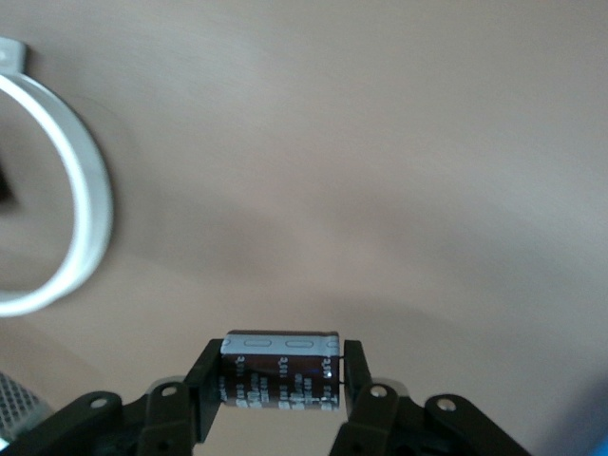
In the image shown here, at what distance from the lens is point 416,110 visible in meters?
0.213

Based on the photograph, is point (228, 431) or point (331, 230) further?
point (228, 431)

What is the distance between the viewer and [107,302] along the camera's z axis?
0.260 m

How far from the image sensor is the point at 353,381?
12.6cm

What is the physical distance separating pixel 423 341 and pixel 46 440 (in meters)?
0.214

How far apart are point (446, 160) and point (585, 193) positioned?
85mm

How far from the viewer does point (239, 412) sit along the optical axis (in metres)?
0.274

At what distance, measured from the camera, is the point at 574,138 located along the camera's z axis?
0.210 metres

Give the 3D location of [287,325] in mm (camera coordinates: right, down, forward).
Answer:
(-14, 64, 253)

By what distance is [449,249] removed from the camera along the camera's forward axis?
23.2 centimetres

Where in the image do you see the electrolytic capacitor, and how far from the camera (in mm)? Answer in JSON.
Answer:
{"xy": [280, 372], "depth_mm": 140}

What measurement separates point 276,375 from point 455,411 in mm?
65

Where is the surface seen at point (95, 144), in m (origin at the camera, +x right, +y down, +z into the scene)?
(-0.134, -0.055, 0.231)

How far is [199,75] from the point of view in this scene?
21.8cm

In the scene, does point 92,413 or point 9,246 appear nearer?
point 92,413

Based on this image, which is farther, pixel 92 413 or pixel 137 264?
pixel 137 264

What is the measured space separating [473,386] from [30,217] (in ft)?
1.071

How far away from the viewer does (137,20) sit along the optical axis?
214 millimetres
